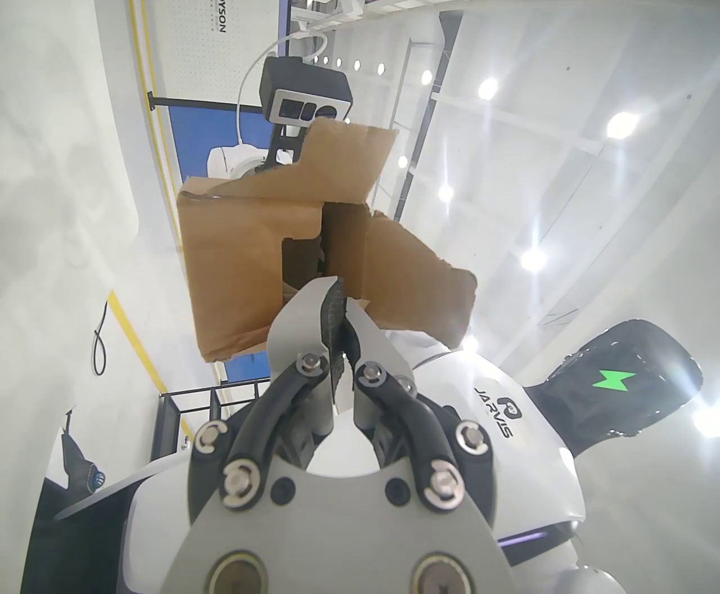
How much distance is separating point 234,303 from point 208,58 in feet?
9.442

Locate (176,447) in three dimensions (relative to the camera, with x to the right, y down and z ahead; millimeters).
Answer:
(-1334, 1160, 2080)

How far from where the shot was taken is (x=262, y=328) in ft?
0.436

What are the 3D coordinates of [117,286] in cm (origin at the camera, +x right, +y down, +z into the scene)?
(-135.7, -9.3, 155.5)

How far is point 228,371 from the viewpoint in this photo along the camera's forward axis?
4015 millimetres

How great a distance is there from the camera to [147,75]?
1948mm

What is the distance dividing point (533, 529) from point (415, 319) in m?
0.352

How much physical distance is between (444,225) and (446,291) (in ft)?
18.069

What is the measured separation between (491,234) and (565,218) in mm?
1030

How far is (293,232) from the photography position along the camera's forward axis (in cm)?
11.4

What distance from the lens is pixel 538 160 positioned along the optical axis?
372.9 cm

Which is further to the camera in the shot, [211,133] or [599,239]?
[599,239]

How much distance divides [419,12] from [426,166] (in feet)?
8.568

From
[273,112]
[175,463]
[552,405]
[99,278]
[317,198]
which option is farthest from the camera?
[552,405]

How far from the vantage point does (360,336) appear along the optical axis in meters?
0.108

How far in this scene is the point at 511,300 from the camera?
4431mm

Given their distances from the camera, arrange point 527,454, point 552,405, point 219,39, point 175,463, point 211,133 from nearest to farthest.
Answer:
point 527,454
point 175,463
point 552,405
point 219,39
point 211,133

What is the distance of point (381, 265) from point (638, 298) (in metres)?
4.769

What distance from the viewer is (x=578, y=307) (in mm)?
3926

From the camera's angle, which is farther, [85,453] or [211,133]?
[211,133]

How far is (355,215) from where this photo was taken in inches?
5.18

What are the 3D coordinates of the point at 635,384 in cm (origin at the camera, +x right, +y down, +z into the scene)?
(44.8, 12.6, 37.9)
